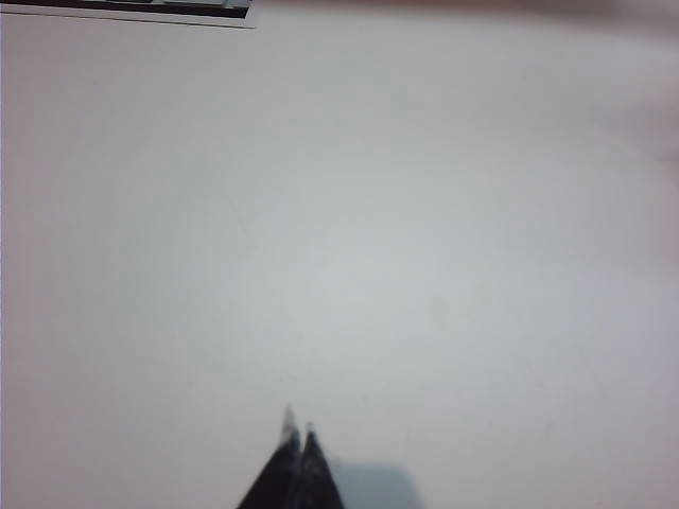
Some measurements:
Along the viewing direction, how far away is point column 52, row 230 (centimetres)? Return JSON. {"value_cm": 34.2}
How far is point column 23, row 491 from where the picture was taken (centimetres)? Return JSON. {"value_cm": 24.7}
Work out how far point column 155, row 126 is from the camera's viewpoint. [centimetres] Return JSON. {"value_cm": 40.5}
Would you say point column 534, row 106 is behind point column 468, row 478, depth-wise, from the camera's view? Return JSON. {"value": true}
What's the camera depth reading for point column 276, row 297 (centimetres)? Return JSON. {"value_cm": 31.6}
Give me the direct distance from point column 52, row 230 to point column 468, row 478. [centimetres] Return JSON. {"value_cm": 31.6}
